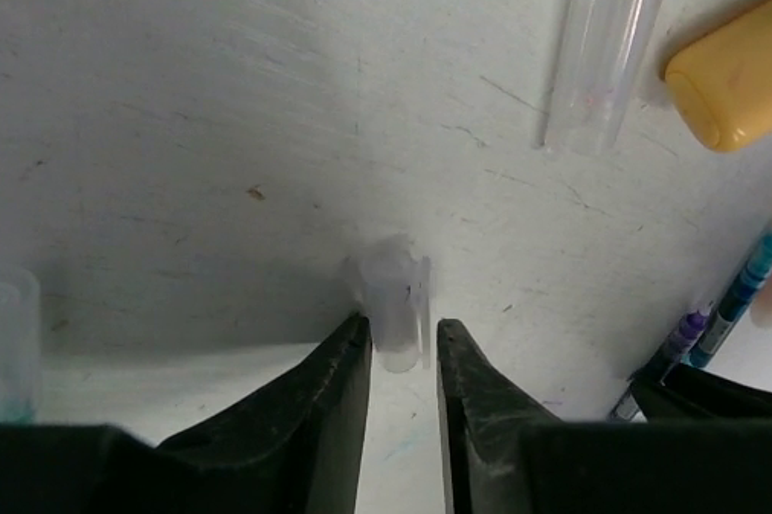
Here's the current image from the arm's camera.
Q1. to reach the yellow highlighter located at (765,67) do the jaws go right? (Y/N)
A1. Y

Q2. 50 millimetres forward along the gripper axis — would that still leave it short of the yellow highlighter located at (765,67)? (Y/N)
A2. N

